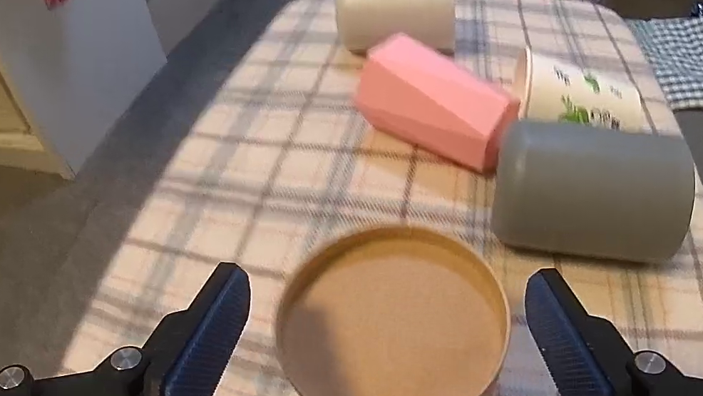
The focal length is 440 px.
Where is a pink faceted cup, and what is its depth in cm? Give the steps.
Pixel: (433, 110)
Opposite edges: (415, 146), (454, 62)
Size in pixels = √((454 − 415)² + (146 − 62)²) = 93 px
Actual size ≈ 6.0 cm
Depth = focal length × actual size / size in pixels = 440 × 6.0 / 93 = 28.4 cm
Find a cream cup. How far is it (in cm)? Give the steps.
Pixel: (397, 11)
Opposite edges: (336, 14), (455, 13)
Size in pixels = √((455 − 336)² + (14 − 13)²) = 119 px
Actual size ≈ 10.0 cm
Depth = focal length × actual size / size in pixels = 440 × 10.0 / 119 = 37.0 cm
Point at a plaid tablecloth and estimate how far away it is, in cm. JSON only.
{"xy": [262, 160], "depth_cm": 30.3}
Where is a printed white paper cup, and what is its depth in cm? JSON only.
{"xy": [579, 96], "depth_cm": 24.6}
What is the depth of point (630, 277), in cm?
21.5
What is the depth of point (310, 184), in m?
0.285
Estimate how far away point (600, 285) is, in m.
0.214
